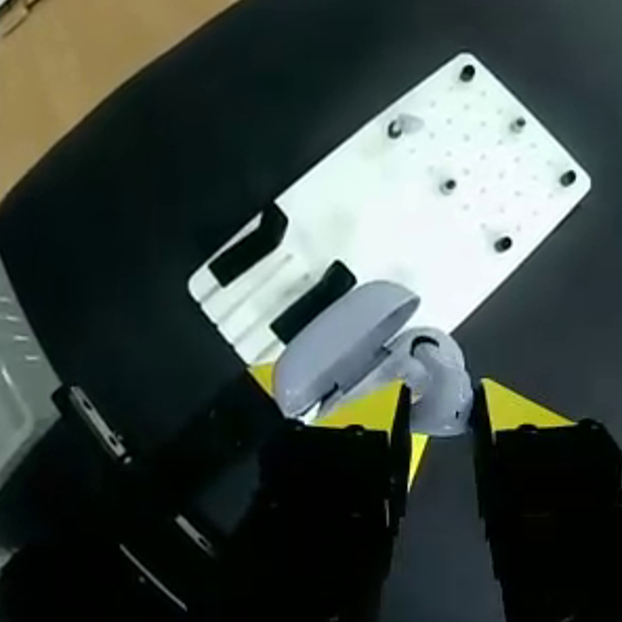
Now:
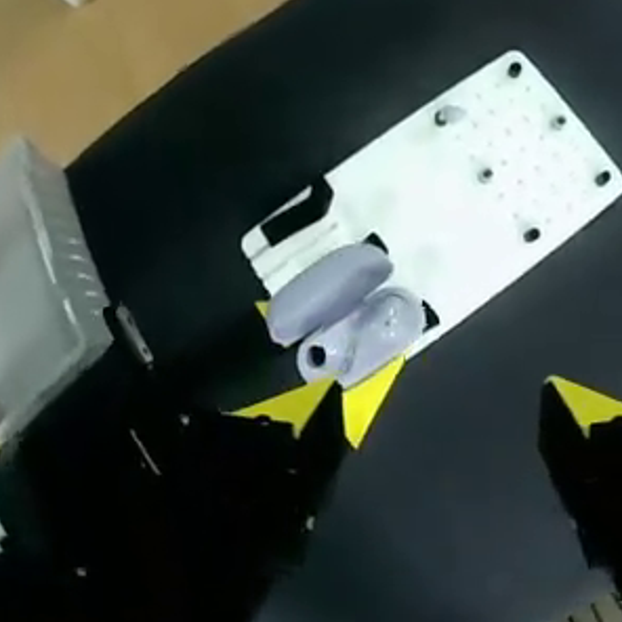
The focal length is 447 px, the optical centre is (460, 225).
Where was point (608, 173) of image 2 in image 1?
[572, 173]
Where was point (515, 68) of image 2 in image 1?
[468, 71]
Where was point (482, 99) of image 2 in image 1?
[436, 107]
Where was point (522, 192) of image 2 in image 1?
[487, 201]
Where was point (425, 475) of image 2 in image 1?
[423, 512]
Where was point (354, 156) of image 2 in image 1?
[303, 178]
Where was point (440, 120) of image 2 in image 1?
[394, 132]
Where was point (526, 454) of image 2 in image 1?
hidden
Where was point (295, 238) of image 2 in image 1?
[248, 274]
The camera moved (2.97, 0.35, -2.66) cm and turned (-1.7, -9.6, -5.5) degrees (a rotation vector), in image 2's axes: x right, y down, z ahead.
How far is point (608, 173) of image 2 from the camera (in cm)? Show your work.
In image 1: (572, 173)
Lens distortion: too large to triangulate
Depth ~ 35.9 cm
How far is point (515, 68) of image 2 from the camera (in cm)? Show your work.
In image 1: (468, 71)
Lens distortion: too large to triangulate
Depth ~ 36.7 cm
